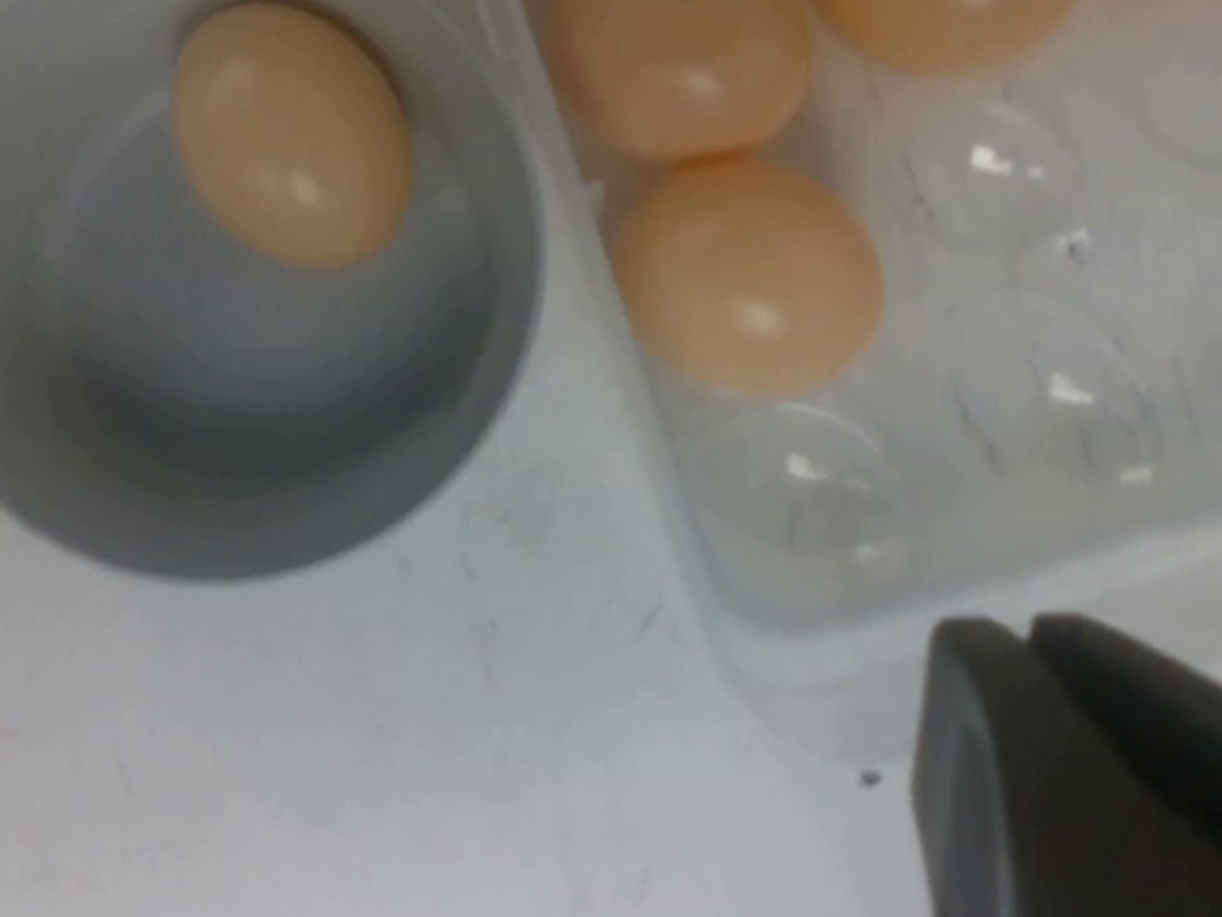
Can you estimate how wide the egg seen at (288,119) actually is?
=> 0.048 m.
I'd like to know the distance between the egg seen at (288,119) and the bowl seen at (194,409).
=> 0.070 m.
